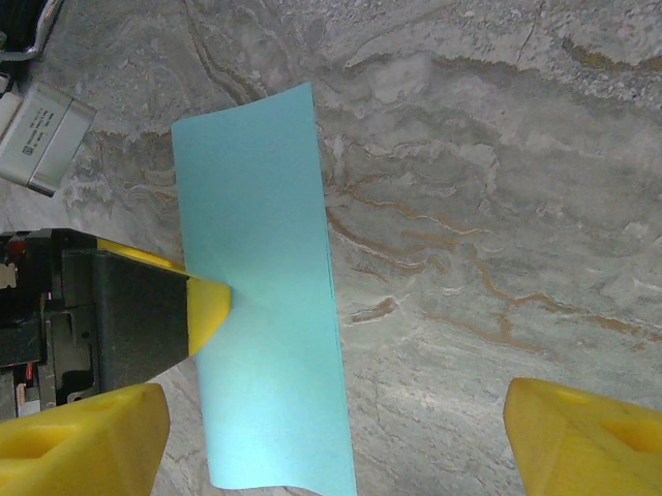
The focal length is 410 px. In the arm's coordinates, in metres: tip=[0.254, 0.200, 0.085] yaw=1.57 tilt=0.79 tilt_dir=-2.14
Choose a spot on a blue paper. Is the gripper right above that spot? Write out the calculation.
Blue paper: at (246, 160)
Going straight down, the gripper lands at: (460, 336)
Offset right in the image ≈ -0.112 m
Offset up in the image ≈ 0.077 m
Image right, in the arm's axes = (cos(yaw), sin(yaw)) = (cos(1.57), sin(1.57)) = (0.001, 1.000)
Image up, in the arm's axes = (-sin(yaw), cos(yaw)) = (-1.000, 0.001)
Move = offset right × image right + offset up × image up = -0.112 × (0.001, 1.000) + 0.077 × (-1.000, 0.001) = (-0.077, -0.112) m
New position = tip + move = (0.254, 0.200) + (-0.077, -0.112) = (0.177, 0.088) m
Length of the move = √((-0.077)² + (-0.112)²) = 0.136 m
Lined up (within 0.02 m)? 0.136 ≥ 0.02, so no
